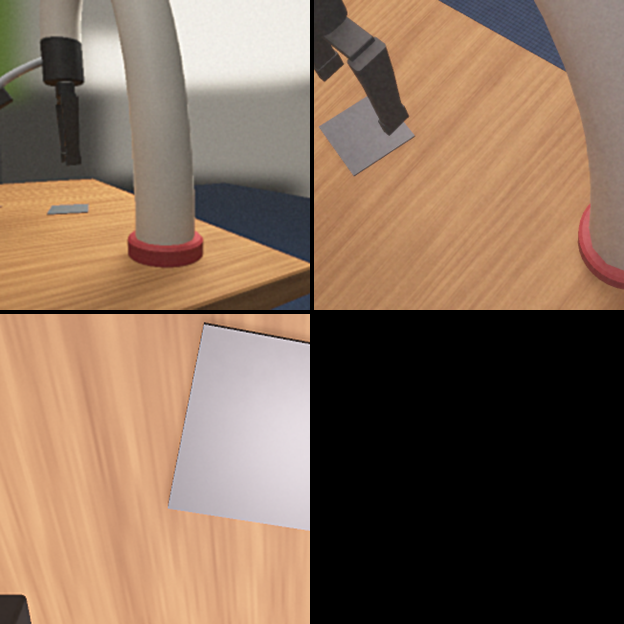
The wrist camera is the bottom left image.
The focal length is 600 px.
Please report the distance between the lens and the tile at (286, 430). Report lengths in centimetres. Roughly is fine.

21

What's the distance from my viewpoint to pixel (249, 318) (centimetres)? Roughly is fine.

19

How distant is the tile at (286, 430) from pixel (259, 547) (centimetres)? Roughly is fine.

6

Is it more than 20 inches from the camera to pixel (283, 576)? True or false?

False

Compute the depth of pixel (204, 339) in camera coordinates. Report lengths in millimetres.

195

